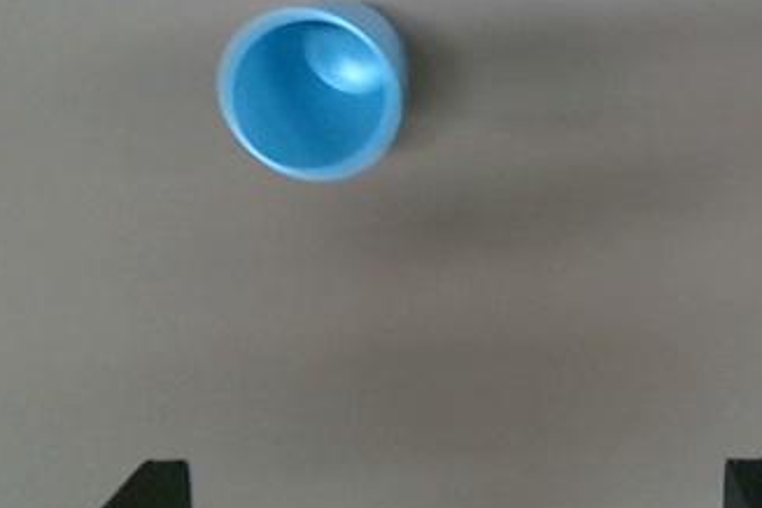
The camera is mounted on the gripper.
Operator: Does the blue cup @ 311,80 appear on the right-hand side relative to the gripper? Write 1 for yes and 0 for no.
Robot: 0
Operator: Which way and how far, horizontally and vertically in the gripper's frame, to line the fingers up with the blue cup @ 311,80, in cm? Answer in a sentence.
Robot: The alignment correction needed for the blue cup @ 311,80 in the end effector's frame is 10.3 cm left and 6.5 cm up.
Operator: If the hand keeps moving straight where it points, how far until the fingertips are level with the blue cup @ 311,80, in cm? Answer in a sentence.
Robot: In the gripper's forward direction, the gap from the tips to the blue cup @ 311,80 measures 33.4 cm.
